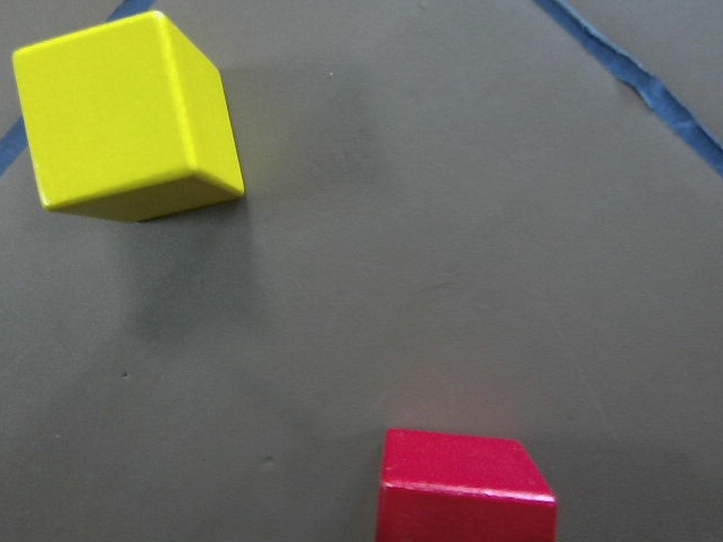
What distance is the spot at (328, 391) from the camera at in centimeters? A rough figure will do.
20 centimetres.
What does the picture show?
A yellow block and a partly visible red block rest on a grey surface marked with blue tape.
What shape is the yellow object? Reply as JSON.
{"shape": "cube"}
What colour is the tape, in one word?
Blue
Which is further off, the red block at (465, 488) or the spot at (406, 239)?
The spot at (406, 239).
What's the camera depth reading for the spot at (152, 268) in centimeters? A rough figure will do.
20 centimetres.
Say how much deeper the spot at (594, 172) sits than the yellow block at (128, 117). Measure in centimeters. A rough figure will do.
4 centimetres.
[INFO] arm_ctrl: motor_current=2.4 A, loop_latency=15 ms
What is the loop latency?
The loop latency is 15 ms.
